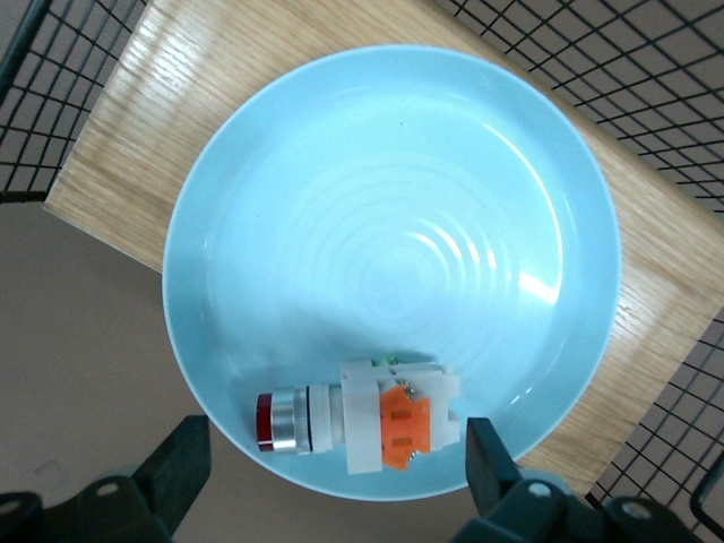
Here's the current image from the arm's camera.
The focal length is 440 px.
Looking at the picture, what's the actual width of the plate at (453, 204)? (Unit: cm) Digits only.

18.4

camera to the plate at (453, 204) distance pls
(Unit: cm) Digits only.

18.8

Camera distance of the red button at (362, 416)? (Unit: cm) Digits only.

16.9

